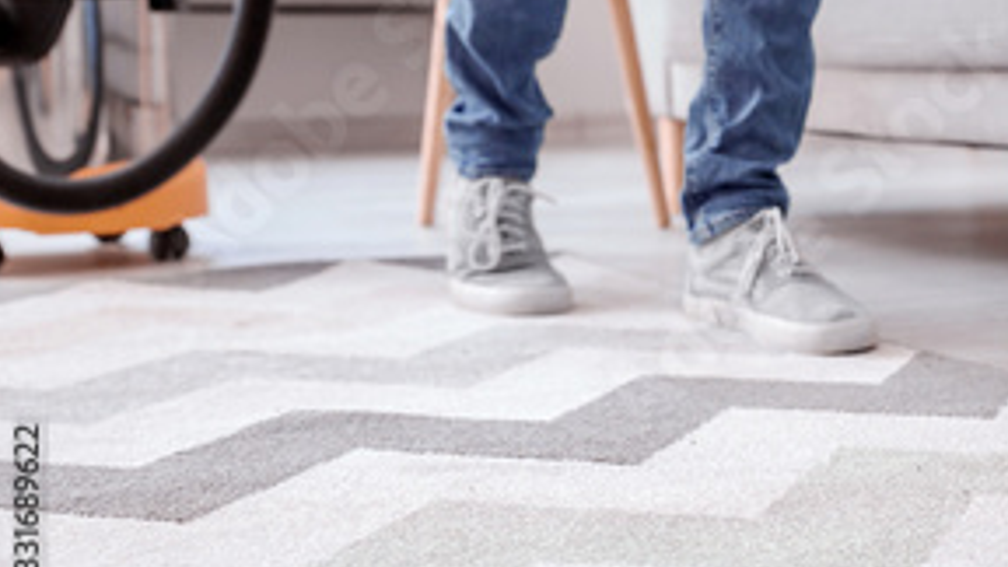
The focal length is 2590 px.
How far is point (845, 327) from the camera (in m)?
2.342
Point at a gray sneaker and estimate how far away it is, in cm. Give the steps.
Pixel: (771, 292)
Edges: (691, 250), (873, 344)
Apparent size = √((873 − 691)² + (344 − 250)²) = 205 px
Real size ≈ 19.2 cm
Distance = focal length × real size / apparent size = 2590 × 19.2 / 205 = 242.6 cm
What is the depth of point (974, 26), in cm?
290.9
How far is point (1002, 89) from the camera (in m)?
2.934
